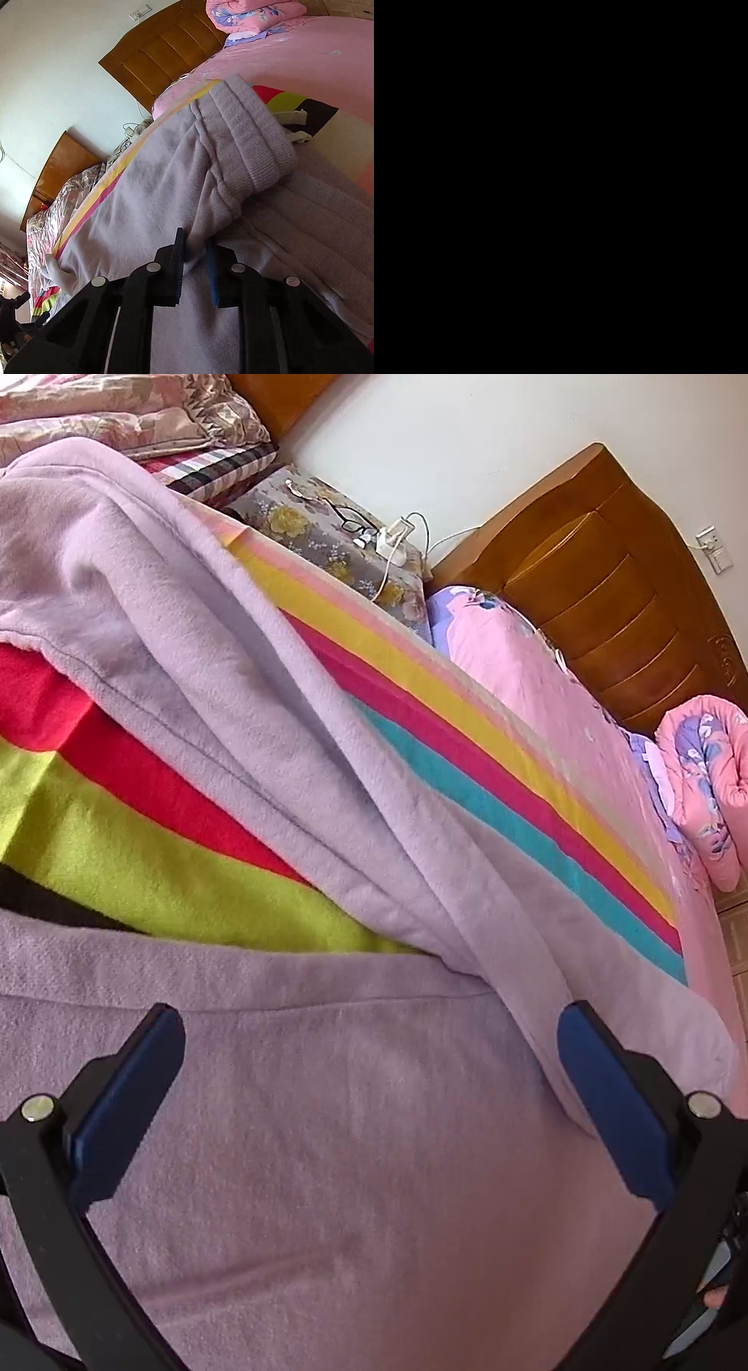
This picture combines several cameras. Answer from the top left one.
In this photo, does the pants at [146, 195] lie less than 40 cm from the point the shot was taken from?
Yep.
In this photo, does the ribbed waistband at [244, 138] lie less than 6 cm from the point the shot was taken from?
Nope.
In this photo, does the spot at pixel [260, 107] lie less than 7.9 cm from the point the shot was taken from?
Nope.
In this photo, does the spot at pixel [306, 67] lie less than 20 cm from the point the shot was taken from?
Nope.
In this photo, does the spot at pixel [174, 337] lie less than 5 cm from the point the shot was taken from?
Nope.
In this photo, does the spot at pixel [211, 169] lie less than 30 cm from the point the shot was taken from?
Yep.
